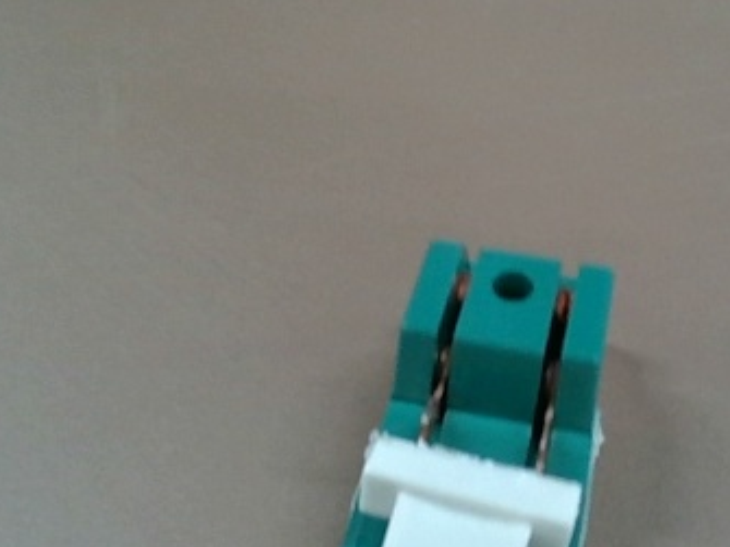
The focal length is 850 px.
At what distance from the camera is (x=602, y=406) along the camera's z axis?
8.16 inches

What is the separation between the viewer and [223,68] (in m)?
0.328

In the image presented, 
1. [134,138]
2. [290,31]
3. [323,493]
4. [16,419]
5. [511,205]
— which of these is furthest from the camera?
[290,31]

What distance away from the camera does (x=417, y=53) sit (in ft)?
1.080

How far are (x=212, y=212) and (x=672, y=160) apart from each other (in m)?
0.150

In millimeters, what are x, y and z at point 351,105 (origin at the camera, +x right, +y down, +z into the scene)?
(-4, -59, 308)

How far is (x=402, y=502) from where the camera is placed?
14.2cm

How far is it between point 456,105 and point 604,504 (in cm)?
16.3

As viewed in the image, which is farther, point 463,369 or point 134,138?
point 134,138

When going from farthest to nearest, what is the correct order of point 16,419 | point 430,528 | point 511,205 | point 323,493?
1. point 511,205
2. point 16,419
3. point 323,493
4. point 430,528

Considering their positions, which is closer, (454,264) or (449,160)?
(454,264)

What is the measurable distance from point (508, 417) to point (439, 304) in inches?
1.07

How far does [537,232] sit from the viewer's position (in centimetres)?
25.5

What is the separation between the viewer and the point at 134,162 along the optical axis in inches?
11.47

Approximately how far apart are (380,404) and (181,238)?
0.088 meters

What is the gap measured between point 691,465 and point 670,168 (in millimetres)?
115

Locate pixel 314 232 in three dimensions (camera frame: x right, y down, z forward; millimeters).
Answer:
(-14, -12, 262)

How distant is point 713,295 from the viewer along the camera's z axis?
23.1 centimetres

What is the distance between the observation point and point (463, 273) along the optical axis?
7.24 inches

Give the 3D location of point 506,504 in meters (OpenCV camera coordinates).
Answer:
(0.024, 0.039, 0.139)

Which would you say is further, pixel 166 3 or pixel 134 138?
pixel 166 3

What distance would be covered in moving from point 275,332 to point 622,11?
0.211 meters

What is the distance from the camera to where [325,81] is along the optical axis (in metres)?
0.319
